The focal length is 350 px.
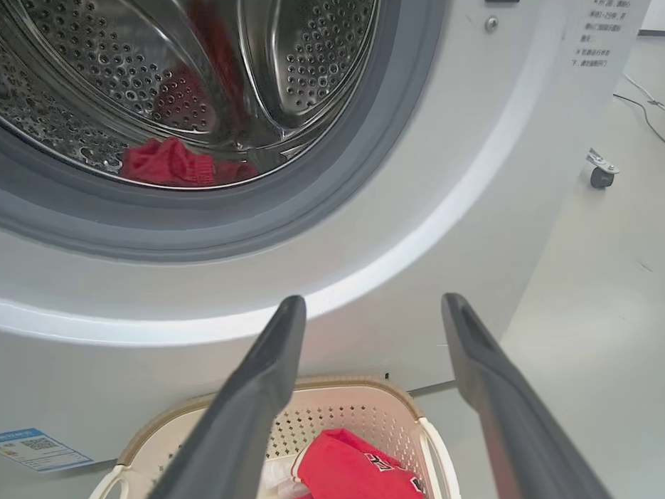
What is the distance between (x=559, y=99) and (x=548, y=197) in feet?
0.24

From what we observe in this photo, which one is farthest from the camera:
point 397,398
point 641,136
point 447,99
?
point 641,136

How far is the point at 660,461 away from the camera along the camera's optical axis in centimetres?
40.1

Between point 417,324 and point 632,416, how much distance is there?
1.388ft

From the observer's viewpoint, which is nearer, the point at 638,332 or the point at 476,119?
the point at 476,119

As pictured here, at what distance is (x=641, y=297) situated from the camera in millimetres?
604

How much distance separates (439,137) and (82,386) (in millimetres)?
345

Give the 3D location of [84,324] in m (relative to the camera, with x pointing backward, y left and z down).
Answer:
(-0.259, 0.176, 0.053)

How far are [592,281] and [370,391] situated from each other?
0.60 metres

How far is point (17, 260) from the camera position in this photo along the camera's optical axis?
0.23m

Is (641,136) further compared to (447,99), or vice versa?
(641,136)

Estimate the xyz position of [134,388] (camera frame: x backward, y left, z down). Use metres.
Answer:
(-0.312, 0.171, 0.121)

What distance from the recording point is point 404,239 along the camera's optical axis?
26.1 centimetres

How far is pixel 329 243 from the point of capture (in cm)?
25.2

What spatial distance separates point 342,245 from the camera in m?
0.26

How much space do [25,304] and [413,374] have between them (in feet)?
1.18

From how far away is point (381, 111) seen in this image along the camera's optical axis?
8.49 inches

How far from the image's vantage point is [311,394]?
332mm

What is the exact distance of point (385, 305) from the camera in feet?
0.94

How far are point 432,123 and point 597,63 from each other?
95 mm

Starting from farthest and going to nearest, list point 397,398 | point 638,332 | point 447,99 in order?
point 638,332
point 397,398
point 447,99

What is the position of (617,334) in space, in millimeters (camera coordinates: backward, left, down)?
(-555, -510, 151)
